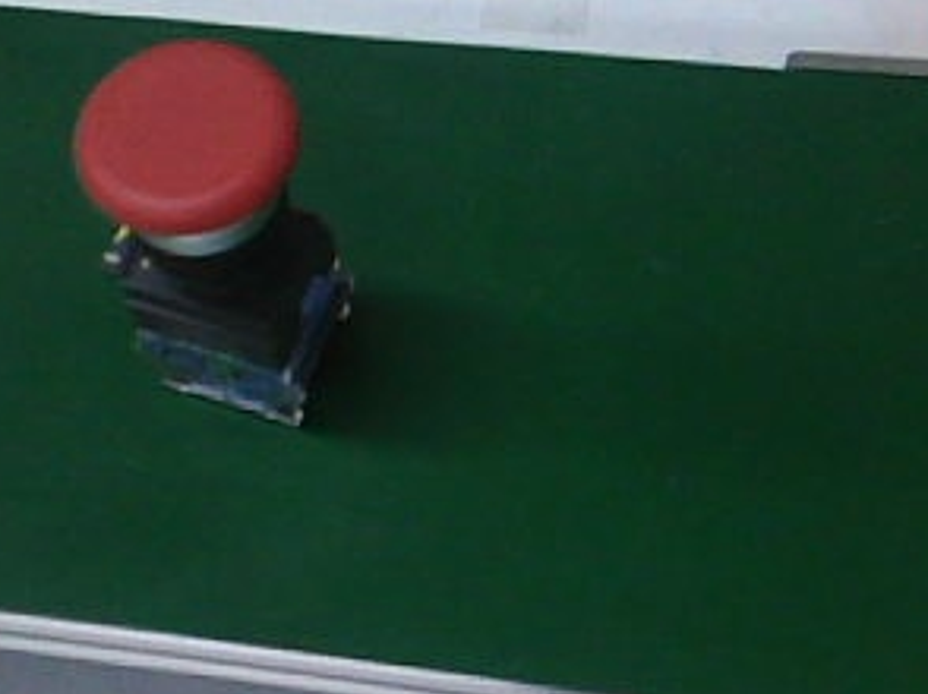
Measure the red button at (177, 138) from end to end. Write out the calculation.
Actual size ~ 3.8 cm
Edge pixels: (74, 138), (298, 138)
Size in pixels = 298 - 74 = 224 px
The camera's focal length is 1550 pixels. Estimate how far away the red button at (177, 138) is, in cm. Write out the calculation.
Distance = focal length * actual size / size in pixels = 1550 * 3.8 / 224 = 26.3 cm
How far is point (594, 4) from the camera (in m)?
0.44
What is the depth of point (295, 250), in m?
0.28
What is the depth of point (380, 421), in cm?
31.8
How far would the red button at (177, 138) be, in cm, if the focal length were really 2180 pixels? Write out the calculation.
Distance = focal length * actual size / size in pixels = 2180 * 3.8 / 224 = 37.0 cm
